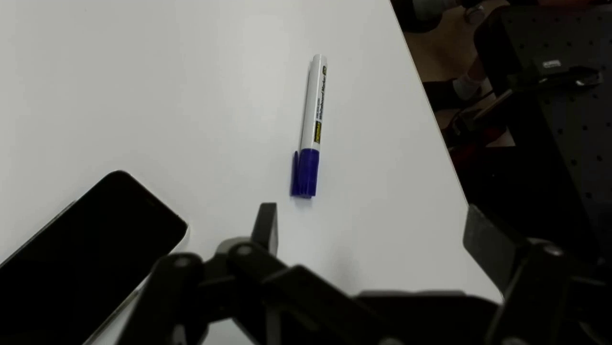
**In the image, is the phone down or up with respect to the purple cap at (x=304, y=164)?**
down

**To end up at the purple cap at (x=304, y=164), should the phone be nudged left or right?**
right

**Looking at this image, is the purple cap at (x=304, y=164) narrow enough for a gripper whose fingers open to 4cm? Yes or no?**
yes

